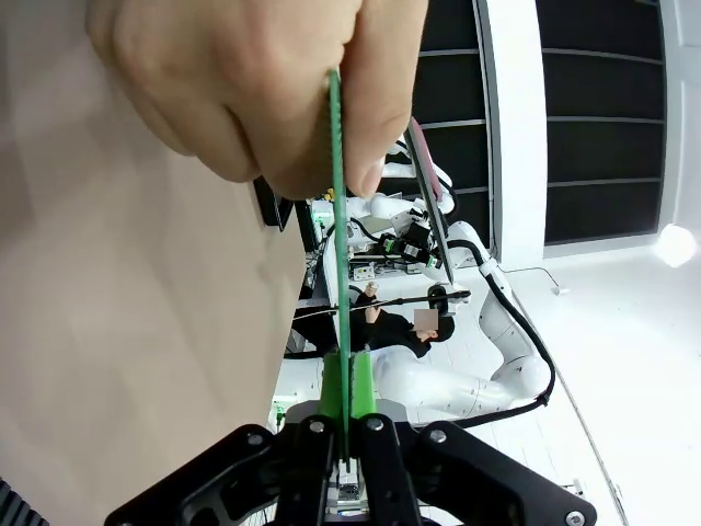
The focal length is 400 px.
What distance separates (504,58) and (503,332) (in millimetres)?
4004

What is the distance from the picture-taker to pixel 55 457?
0.17m

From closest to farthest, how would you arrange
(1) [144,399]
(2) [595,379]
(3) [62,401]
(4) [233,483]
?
(4) [233,483] → (3) [62,401] → (1) [144,399] → (2) [595,379]

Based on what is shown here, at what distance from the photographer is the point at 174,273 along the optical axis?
0.36 meters

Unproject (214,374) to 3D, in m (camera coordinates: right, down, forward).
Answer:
(-0.151, 0.117, 0.414)

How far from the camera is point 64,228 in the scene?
212 mm

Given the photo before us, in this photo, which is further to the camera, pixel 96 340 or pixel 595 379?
pixel 595 379

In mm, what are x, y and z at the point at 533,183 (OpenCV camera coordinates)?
(2268, -1052, 4455)

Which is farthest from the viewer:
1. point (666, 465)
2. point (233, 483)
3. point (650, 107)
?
point (650, 107)

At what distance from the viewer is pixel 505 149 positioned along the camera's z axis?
427.0 centimetres

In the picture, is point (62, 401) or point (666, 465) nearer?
point (62, 401)

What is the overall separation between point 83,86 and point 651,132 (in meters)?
6.14

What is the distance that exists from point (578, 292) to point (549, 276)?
0.50 meters

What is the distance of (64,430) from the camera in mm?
183

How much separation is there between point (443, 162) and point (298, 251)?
13.621ft

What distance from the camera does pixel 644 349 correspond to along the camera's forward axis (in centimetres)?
315.1

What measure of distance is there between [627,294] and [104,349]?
16.669 feet

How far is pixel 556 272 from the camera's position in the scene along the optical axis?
4658 mm

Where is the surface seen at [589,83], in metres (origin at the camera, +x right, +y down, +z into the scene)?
(3.003, -2.316, 3.940)

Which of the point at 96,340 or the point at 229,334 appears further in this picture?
the point at 229,334

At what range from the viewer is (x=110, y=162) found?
0.27m

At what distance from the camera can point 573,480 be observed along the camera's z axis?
7.532 feet

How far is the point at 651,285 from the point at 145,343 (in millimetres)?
5364
